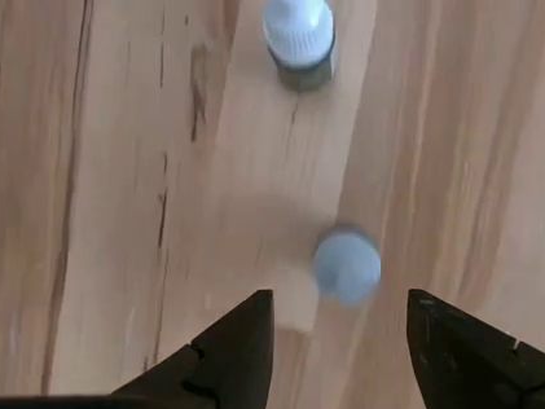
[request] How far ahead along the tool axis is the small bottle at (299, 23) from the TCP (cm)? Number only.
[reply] 1.2
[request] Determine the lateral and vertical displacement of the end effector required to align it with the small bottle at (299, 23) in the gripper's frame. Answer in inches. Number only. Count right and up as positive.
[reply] -0.4, 2.7
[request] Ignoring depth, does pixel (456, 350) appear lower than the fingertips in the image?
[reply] yes
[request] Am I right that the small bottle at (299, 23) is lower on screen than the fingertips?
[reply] no
